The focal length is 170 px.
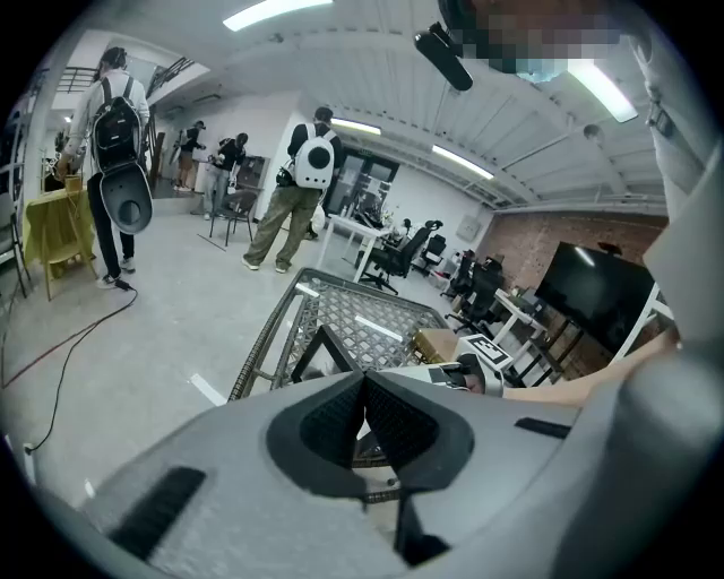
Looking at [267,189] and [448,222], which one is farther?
[448,222]

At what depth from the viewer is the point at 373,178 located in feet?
13.211

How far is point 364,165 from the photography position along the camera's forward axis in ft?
12.974

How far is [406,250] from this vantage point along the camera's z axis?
80.56 inches

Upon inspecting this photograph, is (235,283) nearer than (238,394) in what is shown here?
No

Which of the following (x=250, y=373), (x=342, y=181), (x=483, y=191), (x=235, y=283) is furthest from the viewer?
(x=342, y=181)

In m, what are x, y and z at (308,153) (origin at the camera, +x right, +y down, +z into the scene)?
(-0.402, -1.047, 1.110)

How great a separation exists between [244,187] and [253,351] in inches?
137.71

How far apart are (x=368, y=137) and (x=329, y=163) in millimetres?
2999

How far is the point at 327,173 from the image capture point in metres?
1.259

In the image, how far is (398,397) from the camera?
2.88 inches

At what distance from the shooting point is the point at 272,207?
4.648 feet

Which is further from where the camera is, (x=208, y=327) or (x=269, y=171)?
(x=269, y=171)

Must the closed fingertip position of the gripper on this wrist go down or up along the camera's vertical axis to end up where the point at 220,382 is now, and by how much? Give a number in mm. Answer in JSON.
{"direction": "down", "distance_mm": 429}

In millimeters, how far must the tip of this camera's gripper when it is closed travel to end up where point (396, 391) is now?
35

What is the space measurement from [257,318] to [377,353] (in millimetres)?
1060

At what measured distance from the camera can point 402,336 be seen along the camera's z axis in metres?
0.481

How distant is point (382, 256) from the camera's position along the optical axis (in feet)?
6.671

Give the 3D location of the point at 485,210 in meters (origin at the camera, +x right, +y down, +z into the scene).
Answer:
(3.273, -1.953, 3.614)

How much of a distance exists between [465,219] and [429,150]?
6.355 ft

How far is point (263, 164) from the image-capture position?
246.4 centimetres

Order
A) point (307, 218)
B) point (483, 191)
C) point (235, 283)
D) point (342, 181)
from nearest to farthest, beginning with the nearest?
point (235, 283) < point (307, 218) < point (483, 191) < point (342, 181)

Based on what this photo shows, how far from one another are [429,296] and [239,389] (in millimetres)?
3144

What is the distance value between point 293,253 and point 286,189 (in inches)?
25.87

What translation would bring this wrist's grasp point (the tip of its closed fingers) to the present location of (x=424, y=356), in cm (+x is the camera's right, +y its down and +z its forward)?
(16.5, 13.4, 30.6)

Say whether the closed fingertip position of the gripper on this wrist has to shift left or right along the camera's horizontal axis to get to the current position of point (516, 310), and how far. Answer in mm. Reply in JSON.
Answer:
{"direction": "right", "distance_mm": 1684}

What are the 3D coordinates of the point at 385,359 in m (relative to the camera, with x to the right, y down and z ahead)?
(0.059, 0.170, 0.375)
